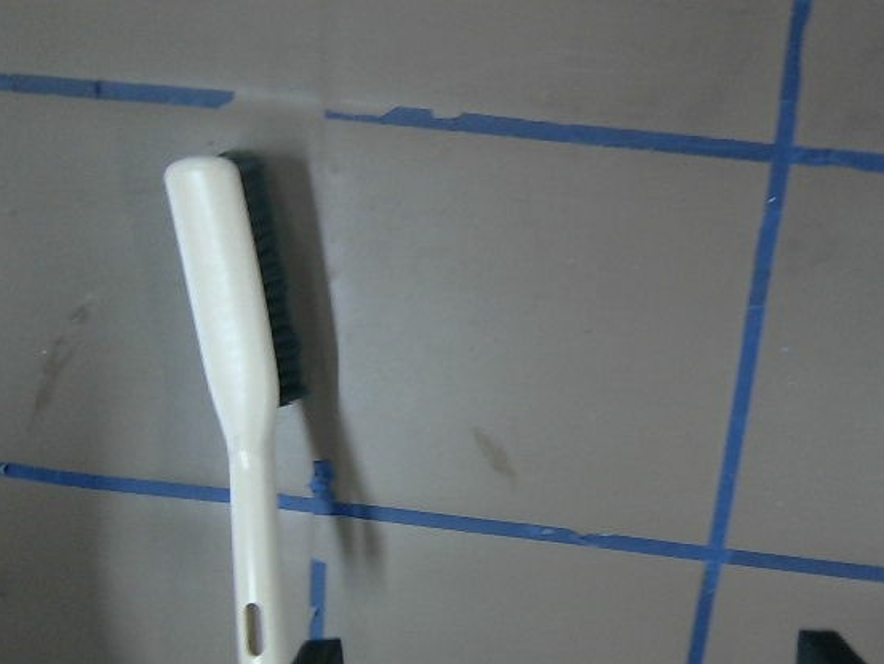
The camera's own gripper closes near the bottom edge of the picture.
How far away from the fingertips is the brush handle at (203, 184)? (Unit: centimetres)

29.8 cm

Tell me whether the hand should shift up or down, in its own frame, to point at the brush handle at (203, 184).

up

